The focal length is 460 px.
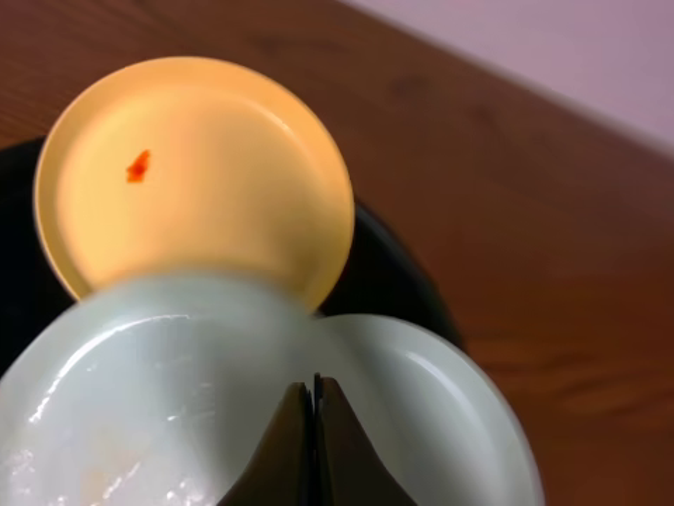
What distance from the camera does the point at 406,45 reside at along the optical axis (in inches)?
18.40

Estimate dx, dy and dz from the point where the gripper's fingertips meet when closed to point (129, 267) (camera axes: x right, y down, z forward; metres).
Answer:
(-0.110, -0.026, 0.155)

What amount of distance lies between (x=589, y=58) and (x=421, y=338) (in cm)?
39.6

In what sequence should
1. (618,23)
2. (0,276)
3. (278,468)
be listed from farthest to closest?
(618,23)
(0,276)
(278,468)

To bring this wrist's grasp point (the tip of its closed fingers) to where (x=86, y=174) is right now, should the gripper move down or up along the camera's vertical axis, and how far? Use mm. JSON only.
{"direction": "up", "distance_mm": 79}

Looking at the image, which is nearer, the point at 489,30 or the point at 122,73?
the point at 122,73

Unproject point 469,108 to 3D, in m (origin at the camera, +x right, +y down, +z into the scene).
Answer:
(0.131, -0.144, 0.464)

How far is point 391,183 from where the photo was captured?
0.38 m

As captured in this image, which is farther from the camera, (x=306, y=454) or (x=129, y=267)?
(x=129, y=267)

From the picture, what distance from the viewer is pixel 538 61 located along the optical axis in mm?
504

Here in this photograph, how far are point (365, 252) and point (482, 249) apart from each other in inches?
4.62

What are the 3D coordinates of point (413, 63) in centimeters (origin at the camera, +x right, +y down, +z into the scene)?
(7.5, -18.8, 45.9)

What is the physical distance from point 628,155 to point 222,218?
0.49 m

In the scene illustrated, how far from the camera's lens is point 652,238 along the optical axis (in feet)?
1.61

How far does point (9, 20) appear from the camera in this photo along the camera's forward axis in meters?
0.30

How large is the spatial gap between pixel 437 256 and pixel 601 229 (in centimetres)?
20.8

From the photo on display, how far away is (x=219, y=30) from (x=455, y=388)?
0.33m

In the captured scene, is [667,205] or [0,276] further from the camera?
[667,205]

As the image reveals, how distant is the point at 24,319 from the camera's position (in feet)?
0.74

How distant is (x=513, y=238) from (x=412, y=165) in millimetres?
109

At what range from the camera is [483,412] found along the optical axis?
28.0 centimetres

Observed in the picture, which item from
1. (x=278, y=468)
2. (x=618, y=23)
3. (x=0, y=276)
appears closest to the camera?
(x=278, y=468)

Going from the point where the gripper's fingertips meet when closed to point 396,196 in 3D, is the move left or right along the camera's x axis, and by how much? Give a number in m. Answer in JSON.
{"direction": "right", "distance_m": 0.055}

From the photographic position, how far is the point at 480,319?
1.166ft

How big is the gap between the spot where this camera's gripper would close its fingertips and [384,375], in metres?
0.19

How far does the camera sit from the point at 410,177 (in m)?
0.39

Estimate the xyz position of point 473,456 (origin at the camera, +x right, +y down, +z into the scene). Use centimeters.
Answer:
(8.0, 11.9, 27.4)
